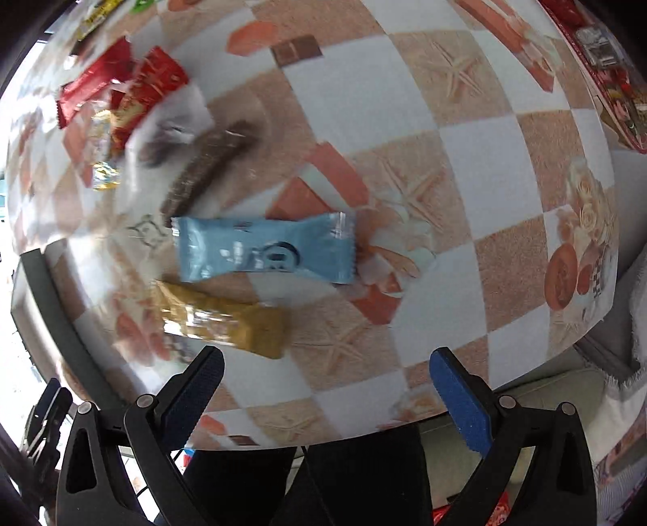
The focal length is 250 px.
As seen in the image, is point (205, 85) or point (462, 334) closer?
point (205, 85)

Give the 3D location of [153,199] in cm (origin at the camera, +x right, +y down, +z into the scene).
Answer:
(-11.8, -5.1, 13.6)

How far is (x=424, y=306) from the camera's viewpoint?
148 mm

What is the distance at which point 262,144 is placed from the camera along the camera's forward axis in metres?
0.123

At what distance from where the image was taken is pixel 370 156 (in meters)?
0.122

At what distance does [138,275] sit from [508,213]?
0.271m

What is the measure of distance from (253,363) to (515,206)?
215mm

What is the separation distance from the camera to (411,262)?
139 mm

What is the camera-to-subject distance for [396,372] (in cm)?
17.0

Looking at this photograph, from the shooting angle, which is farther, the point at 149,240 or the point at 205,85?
the point at 149,240

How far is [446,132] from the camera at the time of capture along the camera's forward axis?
11.2 centimetres

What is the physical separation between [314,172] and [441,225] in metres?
0.077

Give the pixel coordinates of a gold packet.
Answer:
(223, 319)

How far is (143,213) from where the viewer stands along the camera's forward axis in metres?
0.140

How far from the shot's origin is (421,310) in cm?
14.9

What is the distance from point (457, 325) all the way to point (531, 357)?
10.6 centimetres

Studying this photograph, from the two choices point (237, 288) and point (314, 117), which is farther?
point (237, 288)

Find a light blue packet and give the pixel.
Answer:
(267, 253)

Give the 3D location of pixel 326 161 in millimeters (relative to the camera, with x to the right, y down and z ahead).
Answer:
(1, -61, 125)
